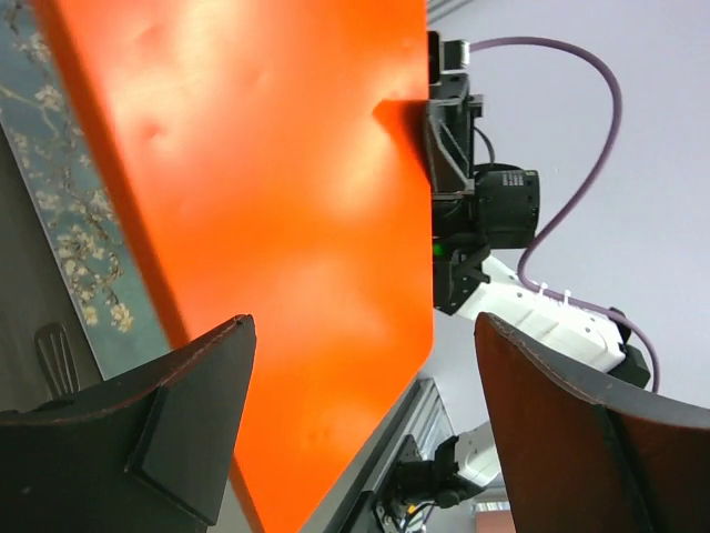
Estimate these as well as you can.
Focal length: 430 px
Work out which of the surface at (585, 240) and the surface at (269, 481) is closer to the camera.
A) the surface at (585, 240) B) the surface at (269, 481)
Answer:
B)
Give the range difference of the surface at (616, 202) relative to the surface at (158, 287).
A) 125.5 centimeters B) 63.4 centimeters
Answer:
B)
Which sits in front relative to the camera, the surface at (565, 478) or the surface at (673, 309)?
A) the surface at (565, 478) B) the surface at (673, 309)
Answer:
A)
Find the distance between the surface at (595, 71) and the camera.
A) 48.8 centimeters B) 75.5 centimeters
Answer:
B)
